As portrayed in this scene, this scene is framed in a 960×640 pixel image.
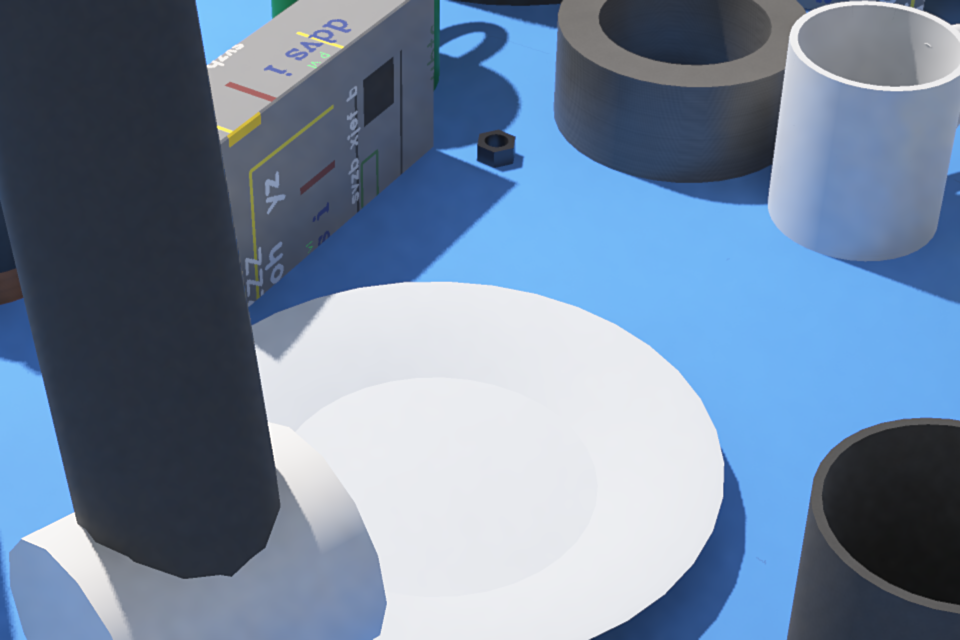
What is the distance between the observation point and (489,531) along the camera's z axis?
0.673m

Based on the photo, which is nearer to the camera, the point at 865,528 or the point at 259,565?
the point at 259,565

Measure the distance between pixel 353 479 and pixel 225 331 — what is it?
0.761 feet

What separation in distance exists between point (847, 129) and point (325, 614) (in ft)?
1.168

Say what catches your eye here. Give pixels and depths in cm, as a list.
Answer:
- box (319, 122): 77.6 cm

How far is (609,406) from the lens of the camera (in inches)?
28.27

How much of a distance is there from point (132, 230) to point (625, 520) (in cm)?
27.7

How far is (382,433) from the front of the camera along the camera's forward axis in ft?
2.338

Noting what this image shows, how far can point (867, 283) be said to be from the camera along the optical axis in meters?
0.797

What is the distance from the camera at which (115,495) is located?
47.8 centimetres

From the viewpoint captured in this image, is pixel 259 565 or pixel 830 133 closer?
pixel 259 565

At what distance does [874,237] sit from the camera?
0.802m

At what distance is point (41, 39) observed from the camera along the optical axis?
418 mm

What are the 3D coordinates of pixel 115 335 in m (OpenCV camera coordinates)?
(-0.084, 0.004, 0.454)

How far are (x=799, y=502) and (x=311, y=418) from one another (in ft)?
0.582

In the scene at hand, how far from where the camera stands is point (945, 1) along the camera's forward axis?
0.987m

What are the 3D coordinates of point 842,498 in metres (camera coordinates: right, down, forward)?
(0.106, 0.052, 0.576)

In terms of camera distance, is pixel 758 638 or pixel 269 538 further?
pixel 758 638
